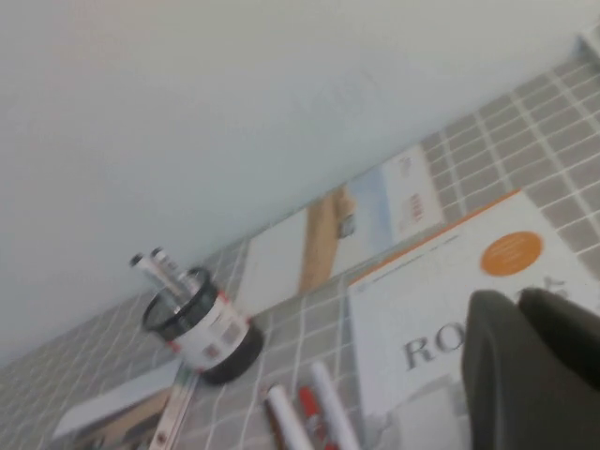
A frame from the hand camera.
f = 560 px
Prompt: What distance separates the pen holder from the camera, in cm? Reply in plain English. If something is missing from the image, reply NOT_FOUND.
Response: The pen holder has a depth from the camera of 55.0 cm.

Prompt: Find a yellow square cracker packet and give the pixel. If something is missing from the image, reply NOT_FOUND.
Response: NOT_FOUND

